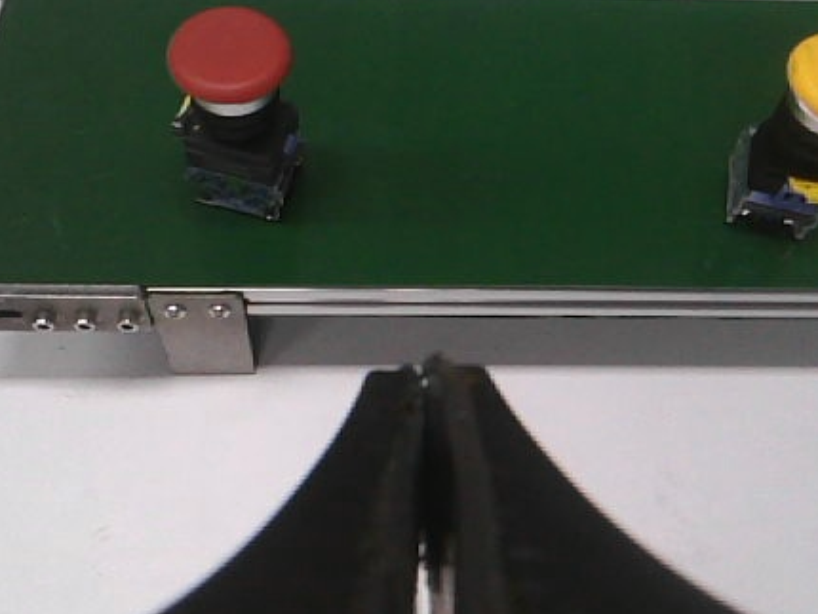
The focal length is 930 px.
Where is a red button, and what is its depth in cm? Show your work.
Pixel: (231, 54)
Endpoints: (168, 61), (289, 50)
Size in pixels = √((289 − 168)² + (61 − 50)²) = 121 px
True size ≈ 3.8 cm
Depth = focal length × true size ÷ size in pixels = 930 × 3.8 ÷ 121 = 29.2 cm
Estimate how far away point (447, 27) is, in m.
0.402
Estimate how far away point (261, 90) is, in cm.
29.5
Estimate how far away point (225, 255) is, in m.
0.334
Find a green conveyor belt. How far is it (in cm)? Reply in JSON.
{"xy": [505, 139], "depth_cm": 37.2}
